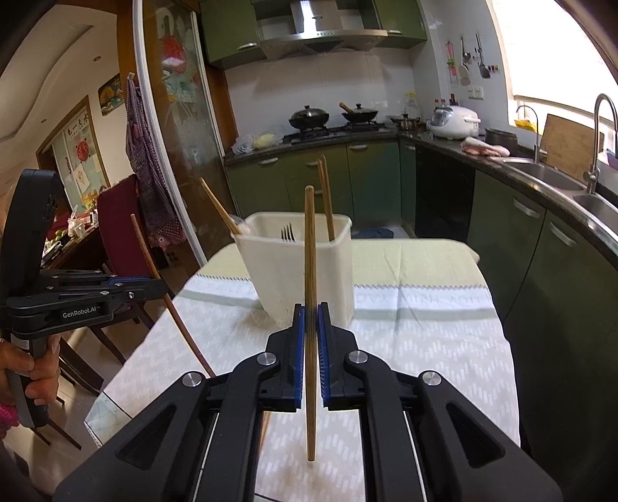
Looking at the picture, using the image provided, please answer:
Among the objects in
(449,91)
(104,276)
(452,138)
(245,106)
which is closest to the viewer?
(104,276)

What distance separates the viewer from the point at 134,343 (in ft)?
4.200

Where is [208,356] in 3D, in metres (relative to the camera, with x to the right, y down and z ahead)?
(-0.151, 0.156, 0.320)

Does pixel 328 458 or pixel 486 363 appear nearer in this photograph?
pixel 328 458

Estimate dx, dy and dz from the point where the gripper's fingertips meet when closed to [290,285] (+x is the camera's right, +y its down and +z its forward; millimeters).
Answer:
(-22, 1, 163)

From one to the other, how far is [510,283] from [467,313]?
61.2 cm

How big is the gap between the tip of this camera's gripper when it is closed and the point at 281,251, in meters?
0.139

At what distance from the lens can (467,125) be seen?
100.1 centimetres

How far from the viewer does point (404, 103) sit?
1755 mm

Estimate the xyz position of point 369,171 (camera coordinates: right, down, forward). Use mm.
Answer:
(459, -613, 1631)

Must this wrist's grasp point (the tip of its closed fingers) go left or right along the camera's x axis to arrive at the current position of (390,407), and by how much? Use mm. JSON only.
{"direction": "right", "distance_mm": 23}

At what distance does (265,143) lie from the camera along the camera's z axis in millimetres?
1695

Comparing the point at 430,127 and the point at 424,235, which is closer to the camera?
the point at 430,127

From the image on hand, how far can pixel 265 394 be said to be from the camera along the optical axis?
0.219 feet

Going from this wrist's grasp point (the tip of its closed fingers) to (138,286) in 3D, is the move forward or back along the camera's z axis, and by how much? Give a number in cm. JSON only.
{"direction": "forward", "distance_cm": 2.9}

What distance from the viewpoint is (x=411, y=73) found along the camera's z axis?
62.34 inches

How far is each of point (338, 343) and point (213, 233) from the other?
54.98 inches

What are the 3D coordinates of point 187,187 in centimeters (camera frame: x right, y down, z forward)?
(-62.6, -35.3, 109.9)

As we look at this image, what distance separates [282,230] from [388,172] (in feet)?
5.182

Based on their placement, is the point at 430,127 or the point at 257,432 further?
the point at 430,127

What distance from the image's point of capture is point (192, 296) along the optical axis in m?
0.454

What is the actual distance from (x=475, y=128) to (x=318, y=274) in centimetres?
147.8

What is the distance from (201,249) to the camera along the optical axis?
44.97 inches

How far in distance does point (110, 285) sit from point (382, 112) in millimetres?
2299

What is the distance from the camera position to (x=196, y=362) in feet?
1.031

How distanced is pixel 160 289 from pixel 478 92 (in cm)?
188.7

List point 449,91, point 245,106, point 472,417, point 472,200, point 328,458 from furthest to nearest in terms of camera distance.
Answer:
1. point 245,106
2. point 449,91
3. point 472,200
4. point 328,458
5. point 472,417
